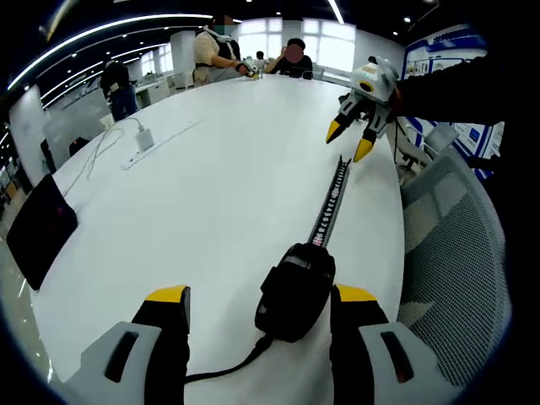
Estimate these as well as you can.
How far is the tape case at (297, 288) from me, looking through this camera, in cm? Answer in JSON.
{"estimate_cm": 10.2}
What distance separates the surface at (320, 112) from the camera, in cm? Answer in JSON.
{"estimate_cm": 60.5}
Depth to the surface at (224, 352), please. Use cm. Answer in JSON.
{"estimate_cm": 13.0}
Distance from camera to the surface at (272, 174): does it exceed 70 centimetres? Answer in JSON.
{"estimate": false}
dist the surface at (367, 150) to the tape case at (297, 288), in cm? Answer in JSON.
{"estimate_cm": 28.5}
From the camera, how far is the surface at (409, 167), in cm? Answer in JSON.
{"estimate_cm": 154.7}
